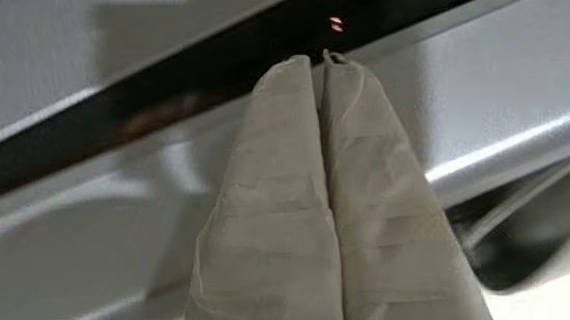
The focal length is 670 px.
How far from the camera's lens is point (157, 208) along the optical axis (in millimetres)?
121

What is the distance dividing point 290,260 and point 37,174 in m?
0.069

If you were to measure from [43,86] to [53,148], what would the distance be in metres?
0.012

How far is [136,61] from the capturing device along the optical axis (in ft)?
0.414

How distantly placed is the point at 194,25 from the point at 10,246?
0.054 m

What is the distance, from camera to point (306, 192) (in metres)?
0.091

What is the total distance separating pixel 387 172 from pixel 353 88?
1.8 centimetres

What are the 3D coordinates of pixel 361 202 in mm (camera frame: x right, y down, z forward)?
(10, 6, 91)

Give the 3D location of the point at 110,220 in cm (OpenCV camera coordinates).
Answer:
(-3.2, 1.1, 12.1)

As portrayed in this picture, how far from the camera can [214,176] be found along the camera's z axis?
0.121 metres

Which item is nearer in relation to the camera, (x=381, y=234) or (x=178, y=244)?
(x=381, y=234)

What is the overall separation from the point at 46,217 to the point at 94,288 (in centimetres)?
1.6

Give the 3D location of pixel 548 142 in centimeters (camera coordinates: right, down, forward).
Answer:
(4.6, -0.3, 11.9)

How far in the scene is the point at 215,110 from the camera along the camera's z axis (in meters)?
0.125

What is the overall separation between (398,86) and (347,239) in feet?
0.141

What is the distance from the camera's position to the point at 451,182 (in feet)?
0.394

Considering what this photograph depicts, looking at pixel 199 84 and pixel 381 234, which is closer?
pixel 381 234

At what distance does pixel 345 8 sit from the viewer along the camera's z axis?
0.129 metres

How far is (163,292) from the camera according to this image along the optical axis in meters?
0.120

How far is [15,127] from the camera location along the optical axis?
0.127 m
